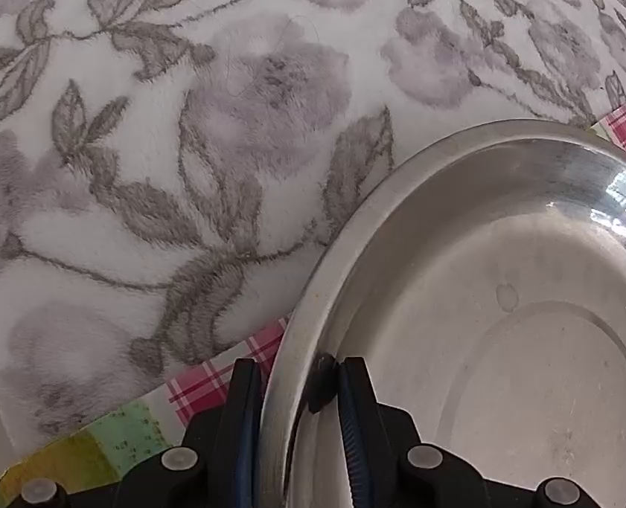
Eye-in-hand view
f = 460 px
The distance between the camera and the surface at [601, 356] comes out to 16 cm.
The surface at [306, 6] lies at a distance from the surface at [618, 329] of about 19 cm.
The surface at [520, 389] sits 14 cm from the camera.
The distance between the camera and the surface at [306, 6] comes out to 18 cm.
The camera sees the surface at [408, 477] at a depth of 7 cm.
Looking at the surface at [505, 136] and the surface at [50, 504], the camera sits closer to the surface at [50, 504].
